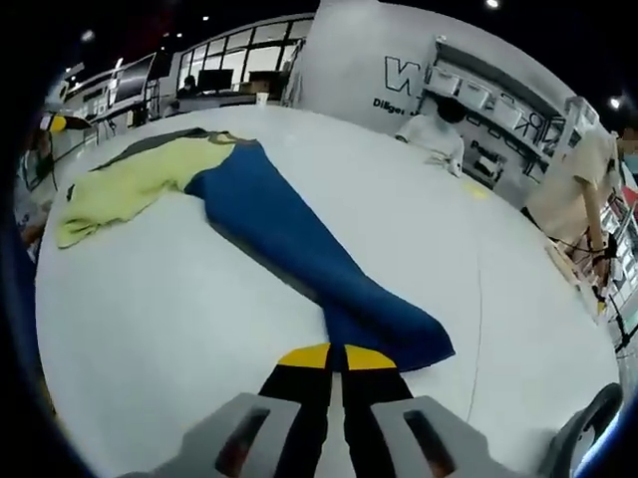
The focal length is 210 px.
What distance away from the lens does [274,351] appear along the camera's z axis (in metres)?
0.114

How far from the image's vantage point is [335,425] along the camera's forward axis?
8.6 cm

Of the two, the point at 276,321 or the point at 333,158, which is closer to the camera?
the point at 276,321

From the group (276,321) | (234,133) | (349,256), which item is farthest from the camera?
(234,133)

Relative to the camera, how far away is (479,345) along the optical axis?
0.141 m

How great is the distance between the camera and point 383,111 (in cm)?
219.7

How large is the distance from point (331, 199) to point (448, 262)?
163 mm

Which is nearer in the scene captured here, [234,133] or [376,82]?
[234,133]

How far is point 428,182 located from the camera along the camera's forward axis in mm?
441

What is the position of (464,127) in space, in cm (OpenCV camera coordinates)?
(152.5, -140.8, 177.7)

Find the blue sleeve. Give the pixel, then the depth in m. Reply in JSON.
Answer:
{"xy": [299, 249], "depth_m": 0.166}

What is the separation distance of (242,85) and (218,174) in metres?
2.807

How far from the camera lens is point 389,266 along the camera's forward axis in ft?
0.634

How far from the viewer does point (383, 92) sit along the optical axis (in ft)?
6.710

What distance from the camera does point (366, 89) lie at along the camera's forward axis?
6.872 feet

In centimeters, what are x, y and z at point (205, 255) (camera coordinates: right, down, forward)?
(-10.5, 0.5, 15.4)

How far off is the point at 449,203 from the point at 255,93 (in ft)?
9.107

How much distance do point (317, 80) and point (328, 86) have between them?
7.03 inches
